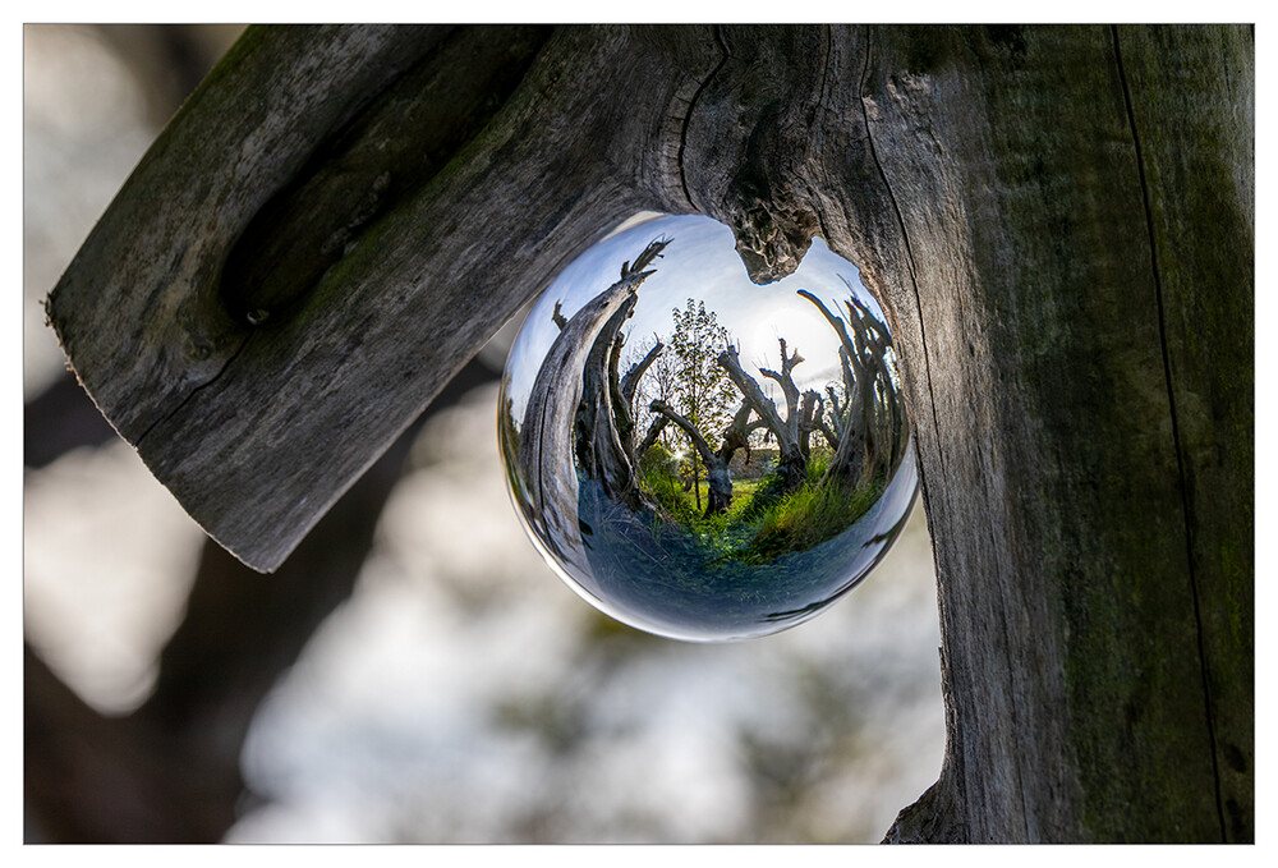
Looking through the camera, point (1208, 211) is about 21.0 cm away.
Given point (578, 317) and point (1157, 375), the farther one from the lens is point (578, 317).
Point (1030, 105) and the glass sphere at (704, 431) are 7.7 cm apart.
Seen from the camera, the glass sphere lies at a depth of 22.8 cm.
